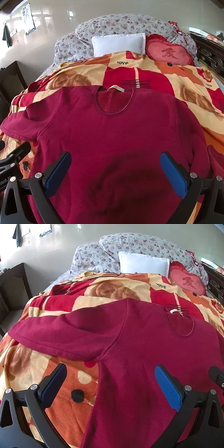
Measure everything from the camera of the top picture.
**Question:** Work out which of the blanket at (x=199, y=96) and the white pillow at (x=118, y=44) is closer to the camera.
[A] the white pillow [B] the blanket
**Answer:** [B]

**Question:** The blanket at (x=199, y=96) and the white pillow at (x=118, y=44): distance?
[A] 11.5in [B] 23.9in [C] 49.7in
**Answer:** [B]

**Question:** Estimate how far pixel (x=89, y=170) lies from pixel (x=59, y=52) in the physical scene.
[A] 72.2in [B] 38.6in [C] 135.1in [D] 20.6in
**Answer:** [B]

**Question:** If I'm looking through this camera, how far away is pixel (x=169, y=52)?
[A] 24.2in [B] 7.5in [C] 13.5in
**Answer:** [A]

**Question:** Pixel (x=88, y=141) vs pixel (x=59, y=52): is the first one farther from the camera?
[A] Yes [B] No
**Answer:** [B]

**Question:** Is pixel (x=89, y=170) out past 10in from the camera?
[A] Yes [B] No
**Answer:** [B]

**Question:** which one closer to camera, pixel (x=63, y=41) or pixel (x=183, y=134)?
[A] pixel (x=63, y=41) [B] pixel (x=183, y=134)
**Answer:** [B]

